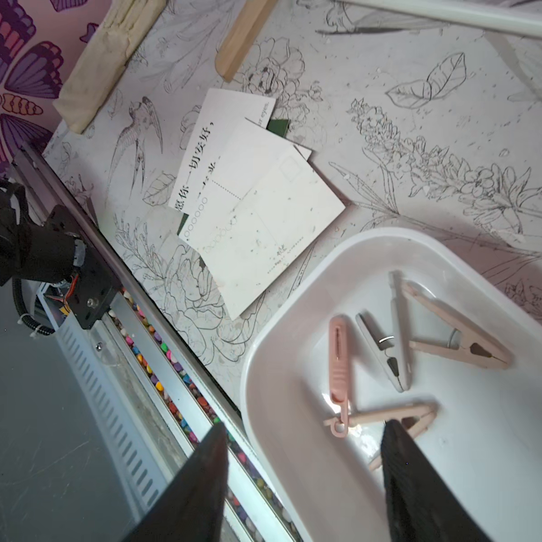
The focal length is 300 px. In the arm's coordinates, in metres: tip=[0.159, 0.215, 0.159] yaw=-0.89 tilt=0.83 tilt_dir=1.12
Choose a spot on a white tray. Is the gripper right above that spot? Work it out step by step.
White tray: pixel (254, 356)
Where the gripper would land: (390, 391)
Offset right in the image ~ -0.077 m
Offset up in the image ~ 0.022 m
Image right, in the arm's axes = (cos(yaw), sin(yaw)) = (cos(-0.89), sin(-0.89)) = (0.629, -0.777)
Image up, in the arm's axes = (-sin(yaw), cos(yaw)) = (0.777, 0.629)
Move = offset right * image right + offset up * image up = -0.077 * (0.629, -0.777) + 0.022 * (0.777, 0.629) = (-0.031, 0.074) m
Goal = tip + move = (0.159, 0.215) + (-0.031, 0.074) = (0.128, 0.289) m
Length of the move = sqrt((-0.031)**2 + 0.074**2) = 0.080 m
Lined up (within 0.02 m)? 0.080 >= 0.02, so no
